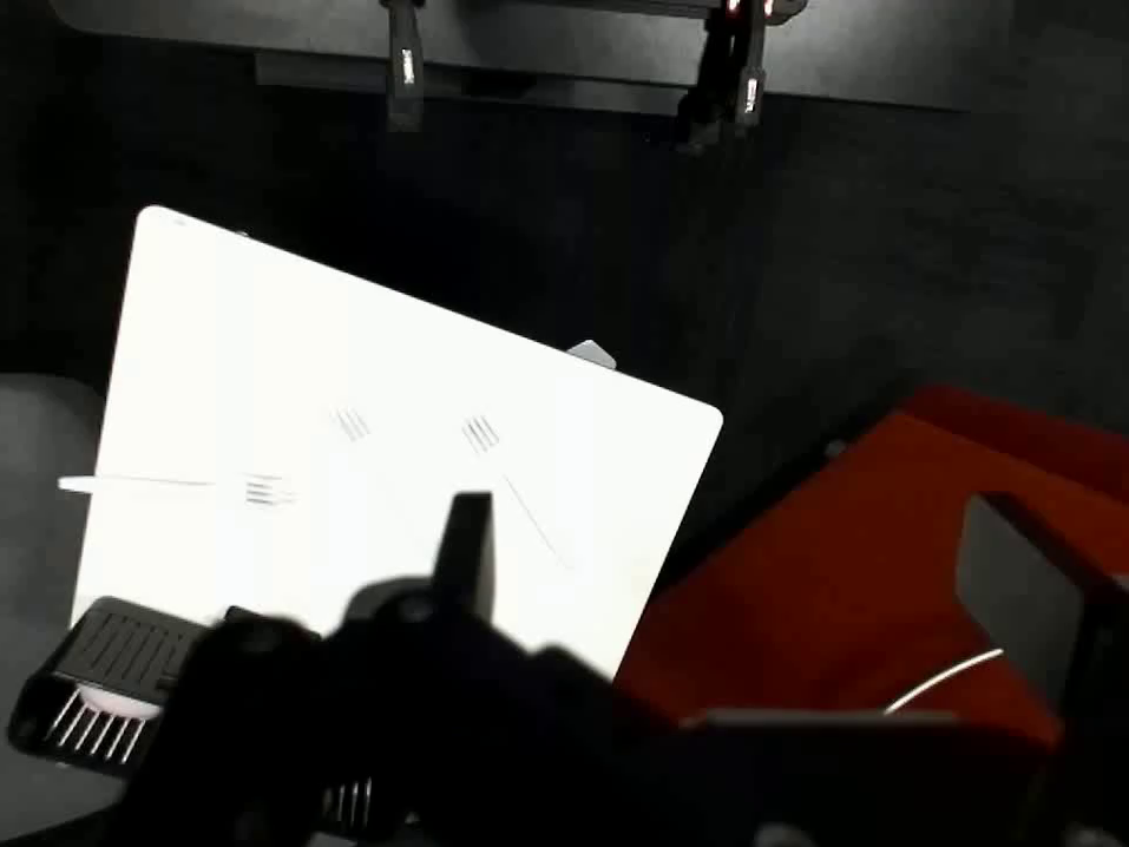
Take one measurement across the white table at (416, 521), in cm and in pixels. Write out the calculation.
True size ≈ 44.2 cm
Opposite edges: (105, 410), (644, 603)
Size in the image = √((644 − 105)² + (603 − 410)²) = 573 px
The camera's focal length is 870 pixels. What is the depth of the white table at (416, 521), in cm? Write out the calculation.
Depth = focal length × true size ÷ size in the image = 870 × 44.2 ÷ 573 = 67.1 cm
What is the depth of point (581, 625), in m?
0.727
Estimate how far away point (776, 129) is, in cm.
151.9
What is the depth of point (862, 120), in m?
1.551
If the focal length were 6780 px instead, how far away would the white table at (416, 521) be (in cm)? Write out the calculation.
Depth = focal length × true size ÷ size in the image = 6780 × 44.2 ÷ 573 = 523.0 cm
